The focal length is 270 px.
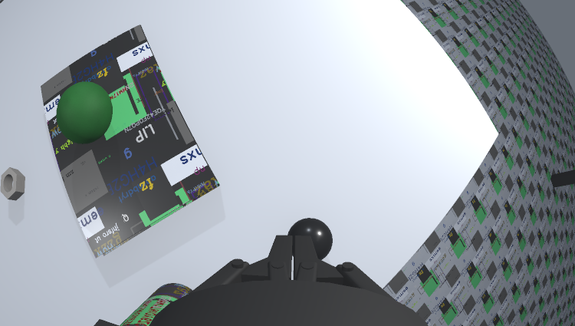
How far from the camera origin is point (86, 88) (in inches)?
6.92

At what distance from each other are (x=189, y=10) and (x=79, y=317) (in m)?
0.39

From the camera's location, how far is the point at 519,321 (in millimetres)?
1162

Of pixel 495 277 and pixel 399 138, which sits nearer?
pixel 399 138

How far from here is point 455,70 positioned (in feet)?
1.19

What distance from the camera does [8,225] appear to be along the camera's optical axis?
0.19 metres

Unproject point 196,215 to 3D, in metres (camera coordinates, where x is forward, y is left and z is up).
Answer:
(0.243, 0.088, -0.051)

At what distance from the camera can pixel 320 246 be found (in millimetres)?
219

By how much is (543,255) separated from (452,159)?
2.19 m

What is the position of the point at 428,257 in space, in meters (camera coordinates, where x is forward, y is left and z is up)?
(1.095, -0.672, -0.452)

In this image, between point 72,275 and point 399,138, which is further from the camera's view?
point 399,138

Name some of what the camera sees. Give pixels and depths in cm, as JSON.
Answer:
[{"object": "ball", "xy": [317, 235], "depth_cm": 22.1}, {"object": "nut", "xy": [8, 183], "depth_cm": 19.1}, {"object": "book", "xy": [133, 149], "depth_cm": 22.5}]

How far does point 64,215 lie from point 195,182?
0.16 metres

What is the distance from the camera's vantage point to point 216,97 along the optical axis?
271 mm

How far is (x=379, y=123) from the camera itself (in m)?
0.31

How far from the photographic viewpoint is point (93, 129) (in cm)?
18.4

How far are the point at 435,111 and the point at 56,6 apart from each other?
1.957 ft
